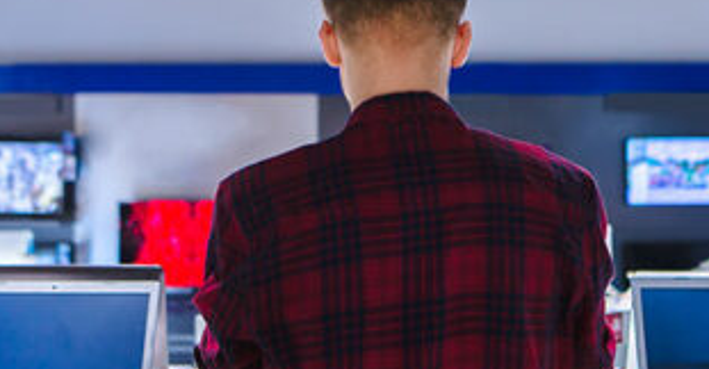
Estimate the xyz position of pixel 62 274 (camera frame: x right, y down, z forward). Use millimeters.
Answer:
(-623, 194, 2178)

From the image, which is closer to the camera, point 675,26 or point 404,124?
point 404,124

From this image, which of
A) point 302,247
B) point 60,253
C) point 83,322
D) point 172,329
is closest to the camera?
point 302,247

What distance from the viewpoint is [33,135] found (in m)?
7.08

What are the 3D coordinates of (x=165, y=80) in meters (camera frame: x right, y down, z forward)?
(-1.31, -0.71, 7.13)

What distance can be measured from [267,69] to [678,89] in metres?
2.86

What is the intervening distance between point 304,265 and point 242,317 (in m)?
0.11

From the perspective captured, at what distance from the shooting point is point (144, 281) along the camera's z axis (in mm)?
2142

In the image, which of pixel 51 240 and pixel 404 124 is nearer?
pixel 404 124

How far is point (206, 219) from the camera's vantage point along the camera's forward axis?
7.12 metres

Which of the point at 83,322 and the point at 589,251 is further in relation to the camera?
the point at 83,322

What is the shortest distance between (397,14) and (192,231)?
5.92 meters

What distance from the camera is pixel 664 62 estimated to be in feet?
23.3

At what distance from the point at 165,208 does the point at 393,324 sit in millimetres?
6049

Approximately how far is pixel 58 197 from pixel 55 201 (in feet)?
0.12

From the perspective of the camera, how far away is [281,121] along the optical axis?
23.4 ft

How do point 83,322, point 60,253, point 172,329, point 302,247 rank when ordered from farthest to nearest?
point 60,253
point 172,329
point 83,322
point 302,247

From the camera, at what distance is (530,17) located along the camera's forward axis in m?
7.22

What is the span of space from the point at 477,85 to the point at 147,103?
2.31 m

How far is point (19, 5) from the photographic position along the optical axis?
23.9 feet

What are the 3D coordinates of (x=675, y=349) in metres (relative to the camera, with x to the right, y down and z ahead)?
(0.65, 0.34, 2.02)

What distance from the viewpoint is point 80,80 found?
7.14 metres

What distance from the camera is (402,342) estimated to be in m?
1.11
